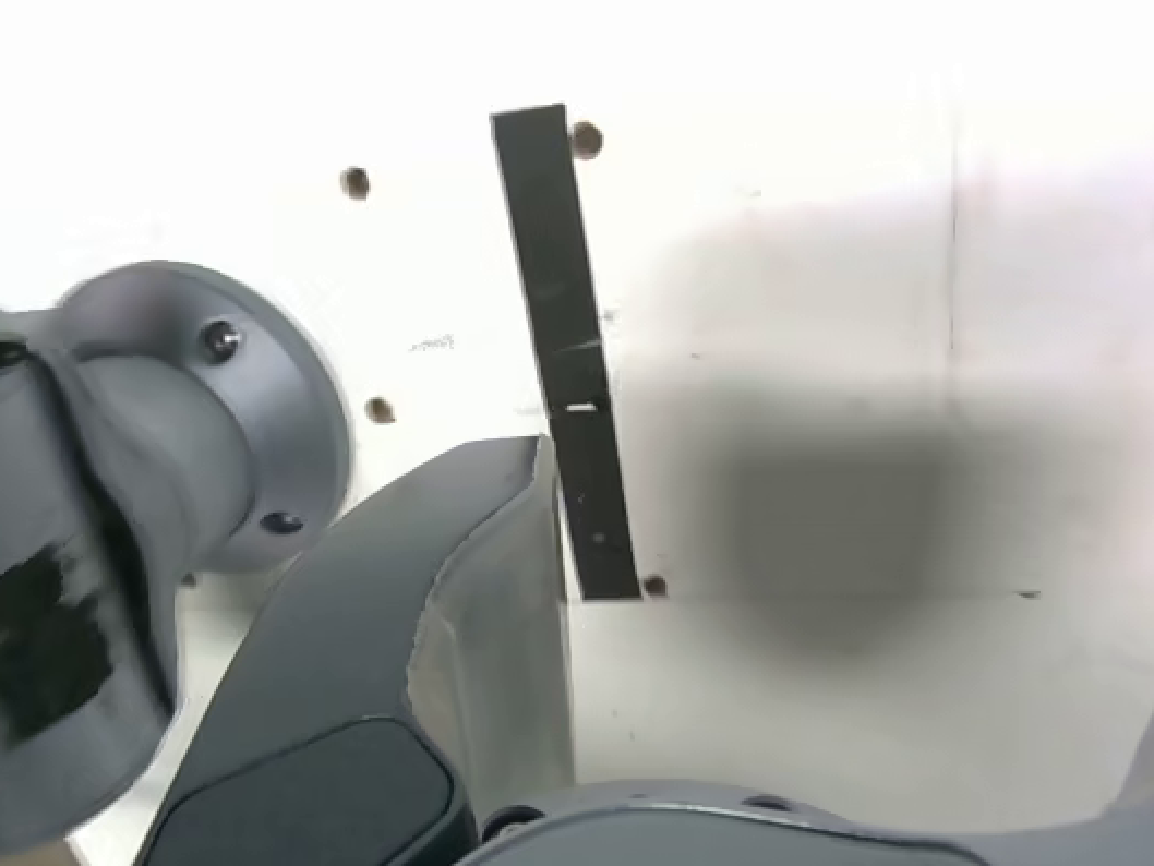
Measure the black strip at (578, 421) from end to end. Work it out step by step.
Real size ≈ 14.8 cm
Edge pixels: (527, 110), (608, 596)
Size in the image = √((608 - 527)² + (596 - 110)²) = 493 px
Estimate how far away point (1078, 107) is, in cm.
19.2
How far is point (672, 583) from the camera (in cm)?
27.7
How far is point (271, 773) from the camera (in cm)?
7.1
